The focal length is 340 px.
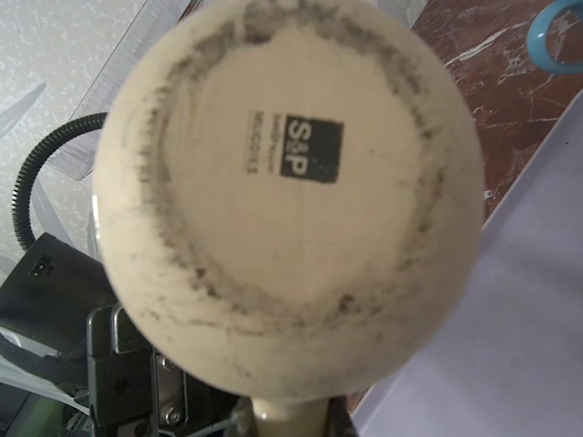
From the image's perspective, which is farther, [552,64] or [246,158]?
[552,64]

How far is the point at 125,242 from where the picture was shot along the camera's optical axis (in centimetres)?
5.6

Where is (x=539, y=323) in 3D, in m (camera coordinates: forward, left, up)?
(0.220, -0.156, -0.062)

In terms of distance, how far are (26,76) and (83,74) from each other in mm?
86

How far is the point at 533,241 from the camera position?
0.249m

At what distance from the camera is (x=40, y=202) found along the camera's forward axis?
0.617 metres

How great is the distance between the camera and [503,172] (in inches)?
12.08

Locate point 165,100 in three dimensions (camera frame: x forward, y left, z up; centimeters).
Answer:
(5.5, 2.1, 1.8)

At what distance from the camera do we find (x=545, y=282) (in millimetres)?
229

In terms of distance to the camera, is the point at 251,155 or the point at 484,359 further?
the point at 484,359

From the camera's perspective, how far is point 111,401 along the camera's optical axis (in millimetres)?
150

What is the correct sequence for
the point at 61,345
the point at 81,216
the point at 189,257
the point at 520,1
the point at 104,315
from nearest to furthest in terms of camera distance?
the point at 189,257 → the point at 104,315 → the point at 61,345 → the point at 520,1 → the point at 81,216

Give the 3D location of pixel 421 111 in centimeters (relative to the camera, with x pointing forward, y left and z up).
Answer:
(5.8, -2.2, 1.7)

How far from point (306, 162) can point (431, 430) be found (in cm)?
25.5

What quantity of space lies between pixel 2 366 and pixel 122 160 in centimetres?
32.7

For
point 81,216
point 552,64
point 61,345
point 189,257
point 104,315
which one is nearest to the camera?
point 189,257

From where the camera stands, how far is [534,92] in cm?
32.2

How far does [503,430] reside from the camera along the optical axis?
20.8 centimetres

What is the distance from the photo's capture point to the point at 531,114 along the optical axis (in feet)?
1.029

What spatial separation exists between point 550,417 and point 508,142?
0.718 feet

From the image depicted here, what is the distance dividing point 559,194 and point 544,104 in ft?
0.330

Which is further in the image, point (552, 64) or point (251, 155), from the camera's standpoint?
point (552, 64)
